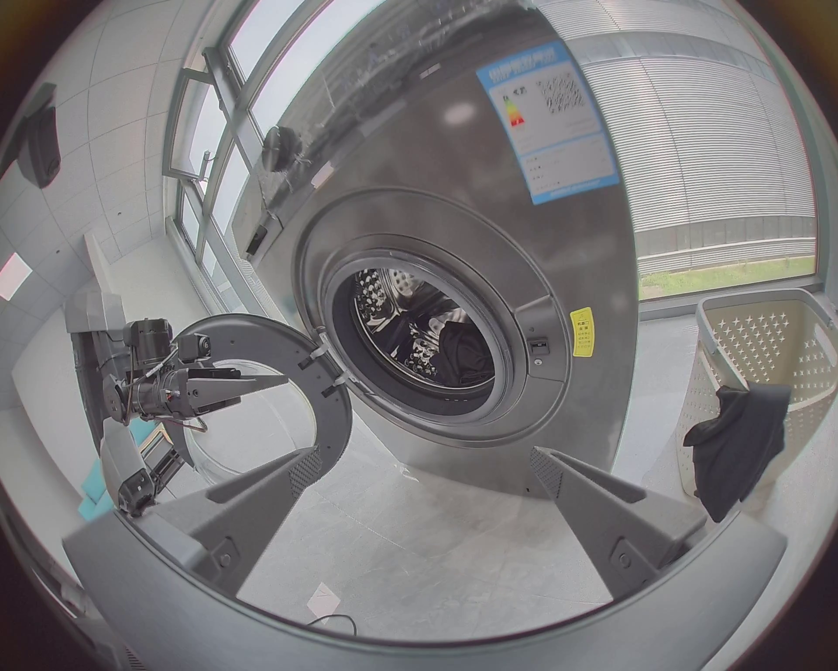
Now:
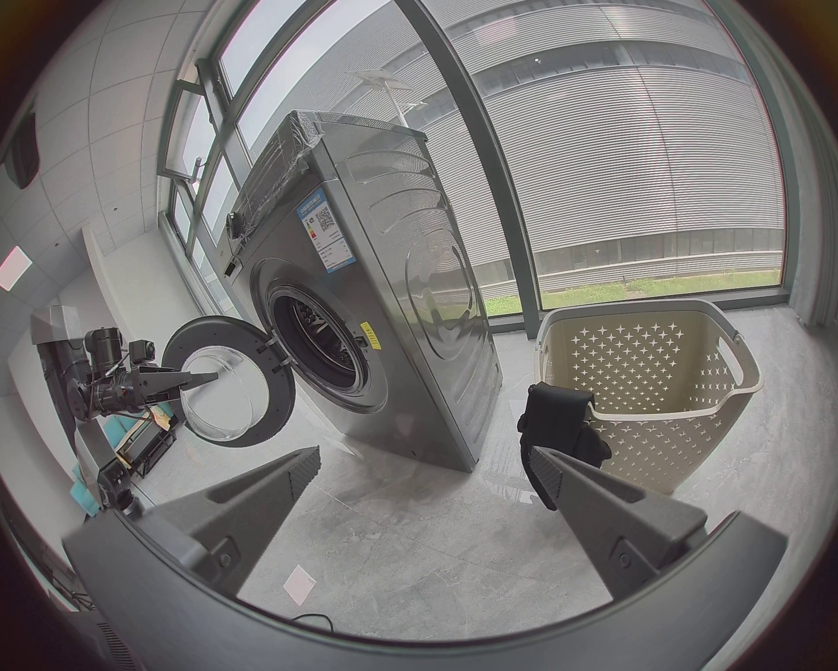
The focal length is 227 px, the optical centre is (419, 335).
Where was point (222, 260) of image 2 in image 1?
[243, 233]
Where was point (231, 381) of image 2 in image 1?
[258, 409]
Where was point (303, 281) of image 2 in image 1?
[431, 234]
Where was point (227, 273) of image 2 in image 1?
[250, 250]
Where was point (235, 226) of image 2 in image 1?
[282, 145]
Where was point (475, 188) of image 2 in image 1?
hidden
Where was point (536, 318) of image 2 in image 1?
hidden
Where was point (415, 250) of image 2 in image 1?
hidden
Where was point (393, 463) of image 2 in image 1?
[486, 501]
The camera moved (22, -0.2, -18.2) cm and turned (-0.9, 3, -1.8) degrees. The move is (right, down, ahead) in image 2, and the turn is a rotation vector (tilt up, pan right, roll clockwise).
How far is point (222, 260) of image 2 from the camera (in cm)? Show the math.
Same point in image 1: (243, 233)
Lens distortion: too large to triangulate
Depth ≈ 49.2 cm
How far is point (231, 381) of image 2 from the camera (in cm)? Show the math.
Same point in image 1: (258, 409)
Lens distortion: too large to triangulate
Depth ≈ 54.5 cm
